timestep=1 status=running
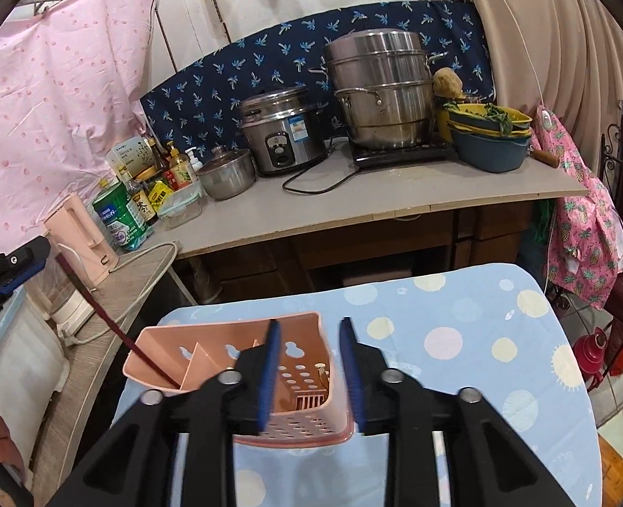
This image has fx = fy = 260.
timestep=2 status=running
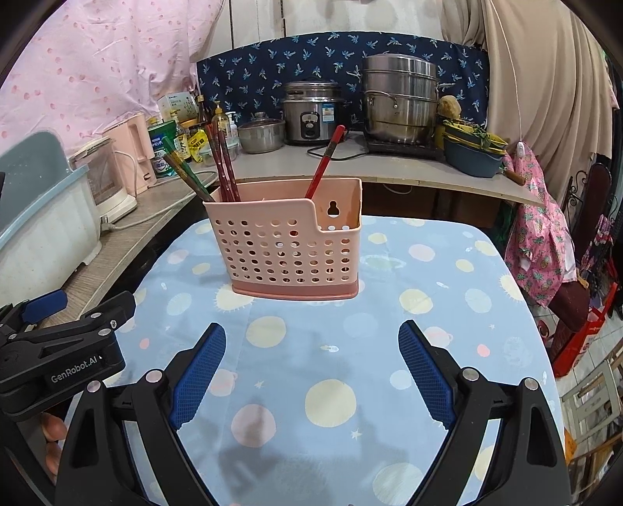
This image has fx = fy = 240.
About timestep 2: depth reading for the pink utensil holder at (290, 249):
28.2 cm.
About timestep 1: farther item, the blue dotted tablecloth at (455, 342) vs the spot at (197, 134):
The spot at (197, 134).
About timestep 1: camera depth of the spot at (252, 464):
21.2 cm.
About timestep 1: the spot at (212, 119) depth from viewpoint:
94.7 cm.
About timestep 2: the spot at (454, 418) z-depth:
5.5 cm.
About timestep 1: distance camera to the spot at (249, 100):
66.8 cm.
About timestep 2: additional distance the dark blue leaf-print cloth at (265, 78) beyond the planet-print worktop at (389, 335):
62.7 cm.
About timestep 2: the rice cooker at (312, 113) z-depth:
75.8 cm.
